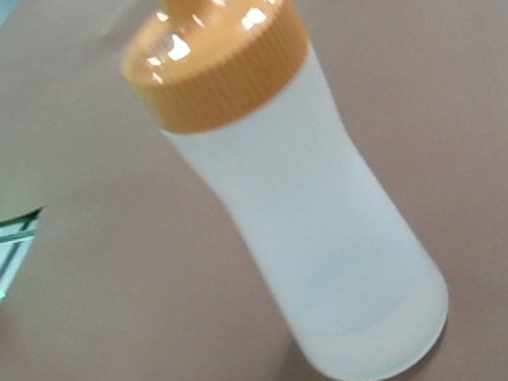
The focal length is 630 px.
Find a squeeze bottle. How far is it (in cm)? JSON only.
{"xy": [300, 227], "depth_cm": 20.7}
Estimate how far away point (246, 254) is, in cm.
34.6
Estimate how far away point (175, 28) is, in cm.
17.2
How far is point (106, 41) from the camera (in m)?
0.633
